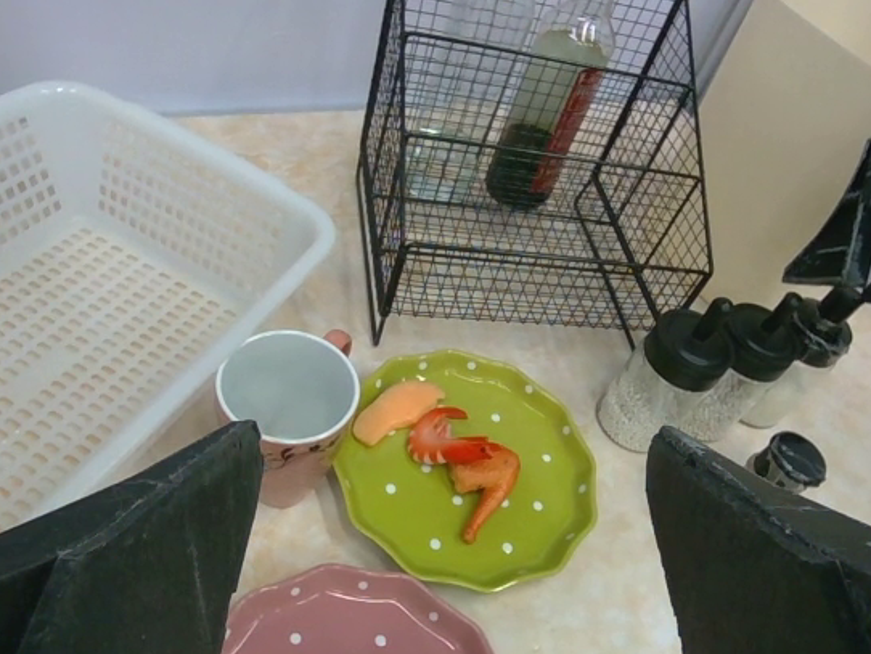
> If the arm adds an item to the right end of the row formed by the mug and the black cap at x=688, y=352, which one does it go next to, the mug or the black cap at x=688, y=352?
the black cap
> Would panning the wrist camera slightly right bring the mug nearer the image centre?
no
